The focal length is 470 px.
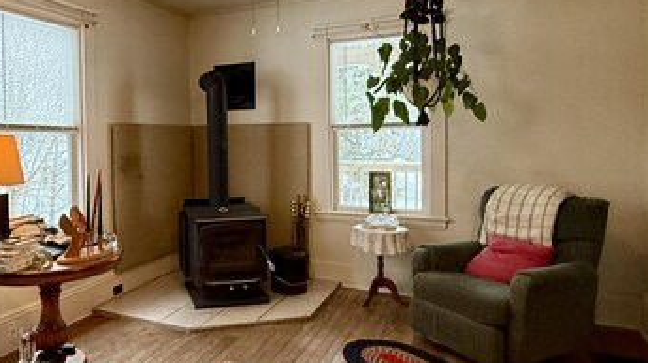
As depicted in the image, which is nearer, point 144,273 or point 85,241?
point 85,241

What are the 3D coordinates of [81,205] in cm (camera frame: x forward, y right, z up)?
(332, -186, -20)

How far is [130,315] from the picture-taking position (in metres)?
3.37

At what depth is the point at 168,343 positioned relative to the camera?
9.95ft

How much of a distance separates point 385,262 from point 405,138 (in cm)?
106

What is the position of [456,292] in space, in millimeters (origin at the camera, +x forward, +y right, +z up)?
(3080, 724, -638)

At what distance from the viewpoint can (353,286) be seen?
4.39 meters

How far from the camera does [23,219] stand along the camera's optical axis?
2393 millimetres

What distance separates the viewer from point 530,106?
3.94 m

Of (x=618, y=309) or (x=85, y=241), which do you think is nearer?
(x=85, y=241)

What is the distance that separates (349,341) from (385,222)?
1.03 metres

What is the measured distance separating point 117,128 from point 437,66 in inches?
98.7

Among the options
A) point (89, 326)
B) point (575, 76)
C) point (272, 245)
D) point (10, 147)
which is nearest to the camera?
point (10, 147)

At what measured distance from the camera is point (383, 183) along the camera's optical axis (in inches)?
170

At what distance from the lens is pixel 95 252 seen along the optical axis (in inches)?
90.2

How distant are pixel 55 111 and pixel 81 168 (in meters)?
0.49

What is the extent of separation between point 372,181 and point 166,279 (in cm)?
206

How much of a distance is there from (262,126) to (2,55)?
2.40 metres

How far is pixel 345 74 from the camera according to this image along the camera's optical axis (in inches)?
169

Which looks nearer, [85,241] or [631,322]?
[85,241]

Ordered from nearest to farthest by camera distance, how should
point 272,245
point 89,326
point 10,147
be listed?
point 10,147 → point 89,326 → point 272,245

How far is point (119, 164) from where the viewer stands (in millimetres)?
3668

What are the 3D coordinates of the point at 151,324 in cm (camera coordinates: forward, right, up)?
(327, -125, -103)
